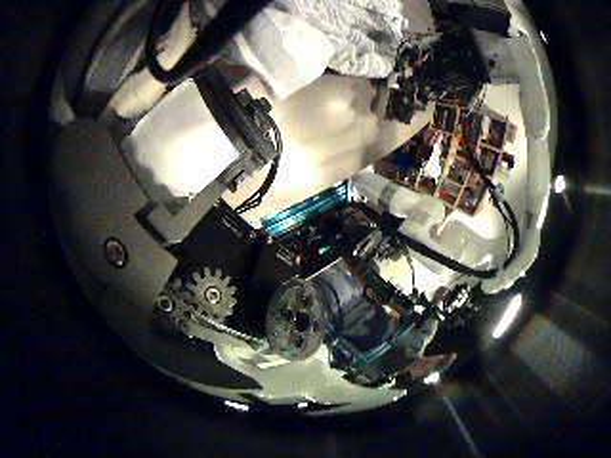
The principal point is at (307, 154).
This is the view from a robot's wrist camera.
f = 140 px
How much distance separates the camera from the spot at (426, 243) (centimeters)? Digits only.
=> 25.5
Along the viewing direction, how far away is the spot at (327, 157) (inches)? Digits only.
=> 11.7
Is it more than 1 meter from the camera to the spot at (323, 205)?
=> No
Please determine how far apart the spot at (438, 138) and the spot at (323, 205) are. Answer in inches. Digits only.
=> 64.5
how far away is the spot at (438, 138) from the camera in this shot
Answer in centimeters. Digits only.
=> 124.9
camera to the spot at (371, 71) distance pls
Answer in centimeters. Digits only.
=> 24.2
